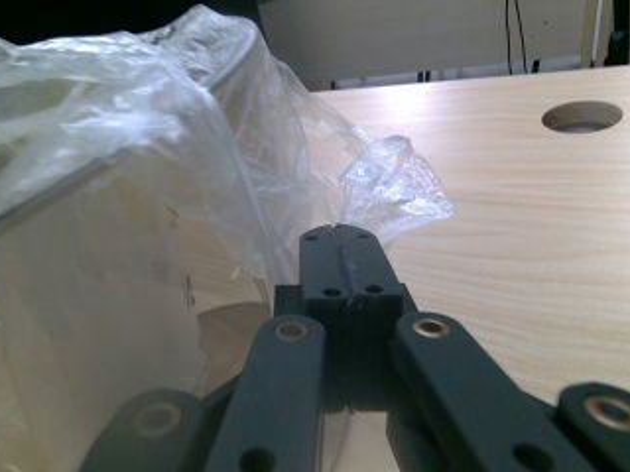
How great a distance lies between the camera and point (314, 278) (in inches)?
3.51

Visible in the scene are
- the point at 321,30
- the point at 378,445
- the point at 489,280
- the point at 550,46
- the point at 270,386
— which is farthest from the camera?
the point at 321,30

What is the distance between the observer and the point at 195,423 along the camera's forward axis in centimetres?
5.4

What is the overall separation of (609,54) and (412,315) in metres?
0.883

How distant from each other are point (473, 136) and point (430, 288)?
0.163m

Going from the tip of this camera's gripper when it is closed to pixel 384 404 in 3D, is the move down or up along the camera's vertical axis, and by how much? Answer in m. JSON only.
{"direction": "down", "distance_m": 0.026}

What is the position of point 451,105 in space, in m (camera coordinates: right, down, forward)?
(0.124, -0.119, 0.392)

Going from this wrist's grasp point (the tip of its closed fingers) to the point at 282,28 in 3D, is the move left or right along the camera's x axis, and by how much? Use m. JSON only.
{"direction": "left", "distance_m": 0.127}

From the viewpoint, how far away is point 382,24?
145.6cm

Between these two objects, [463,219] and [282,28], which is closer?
[463,219]

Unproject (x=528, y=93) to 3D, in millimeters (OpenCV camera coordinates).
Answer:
(181, -121, 369)

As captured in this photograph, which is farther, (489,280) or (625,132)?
(625,132)

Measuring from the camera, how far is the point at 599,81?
1.154ft

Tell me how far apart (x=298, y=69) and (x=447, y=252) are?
1.606m

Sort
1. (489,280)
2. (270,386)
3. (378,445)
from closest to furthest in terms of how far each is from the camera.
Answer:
(270,386), (378,445), (489,280)

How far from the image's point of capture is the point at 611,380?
0.567 feet

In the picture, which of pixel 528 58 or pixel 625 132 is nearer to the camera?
pixel 625 132

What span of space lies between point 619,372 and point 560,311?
0.034 metres

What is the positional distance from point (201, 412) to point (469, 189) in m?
0.268

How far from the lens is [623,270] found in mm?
210

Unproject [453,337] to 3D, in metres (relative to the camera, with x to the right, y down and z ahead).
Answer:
(0.022, 0.016, 0.070)

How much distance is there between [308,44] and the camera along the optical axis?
1612 millimetres

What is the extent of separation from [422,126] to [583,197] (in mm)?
154

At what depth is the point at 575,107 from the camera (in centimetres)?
33.6

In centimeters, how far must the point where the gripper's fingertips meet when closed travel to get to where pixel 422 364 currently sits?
5.2

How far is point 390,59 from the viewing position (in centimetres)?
153.1

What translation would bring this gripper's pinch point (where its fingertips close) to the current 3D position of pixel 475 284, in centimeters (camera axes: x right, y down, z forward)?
(8.0, 1.9, 11.6)
